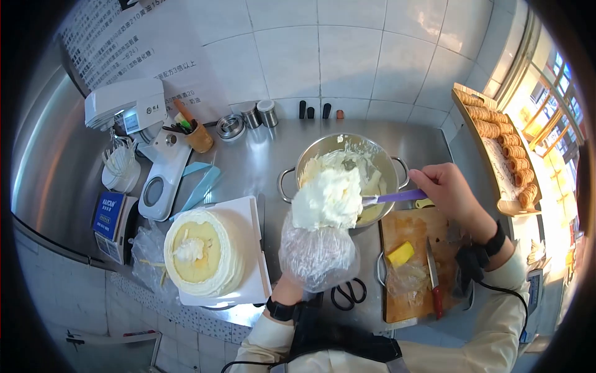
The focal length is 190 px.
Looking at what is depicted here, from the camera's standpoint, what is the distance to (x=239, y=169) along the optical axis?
0.951 meters

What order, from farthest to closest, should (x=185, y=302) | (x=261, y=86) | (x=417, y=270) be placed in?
(x=261, y=86) > (x=417, y=270) > (x=185, y=302)

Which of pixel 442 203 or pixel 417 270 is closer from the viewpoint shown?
pixel 442 203

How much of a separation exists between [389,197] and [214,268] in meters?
0.356

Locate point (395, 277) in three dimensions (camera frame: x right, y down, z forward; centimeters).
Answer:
(26.8, 25.5, 45.3)

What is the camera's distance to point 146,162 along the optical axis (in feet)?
2.485

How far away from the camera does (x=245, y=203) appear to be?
0.462 metres

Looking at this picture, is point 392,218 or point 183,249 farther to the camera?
point 392,218

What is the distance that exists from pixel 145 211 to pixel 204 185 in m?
0.331

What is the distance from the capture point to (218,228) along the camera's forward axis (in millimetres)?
371

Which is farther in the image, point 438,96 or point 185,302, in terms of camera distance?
point 438,96

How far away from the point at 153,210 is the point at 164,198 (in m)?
0.073

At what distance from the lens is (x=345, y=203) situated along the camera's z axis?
0.691 ft

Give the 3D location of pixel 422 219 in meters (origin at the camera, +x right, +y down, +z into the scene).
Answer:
(0.398, 0.102, 0.531)

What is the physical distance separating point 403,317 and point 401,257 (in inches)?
7.66

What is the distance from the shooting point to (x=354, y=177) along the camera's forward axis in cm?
22.6

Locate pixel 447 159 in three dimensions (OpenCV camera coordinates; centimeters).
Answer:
(68.3, -13.5, 69.2)

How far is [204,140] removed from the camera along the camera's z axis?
2.286 ft

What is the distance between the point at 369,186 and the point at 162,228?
77.4cm

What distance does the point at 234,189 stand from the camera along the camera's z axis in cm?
103.6

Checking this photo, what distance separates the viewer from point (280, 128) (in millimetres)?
798

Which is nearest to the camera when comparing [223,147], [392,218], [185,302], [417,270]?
[185,302]

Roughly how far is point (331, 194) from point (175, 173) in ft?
2.391
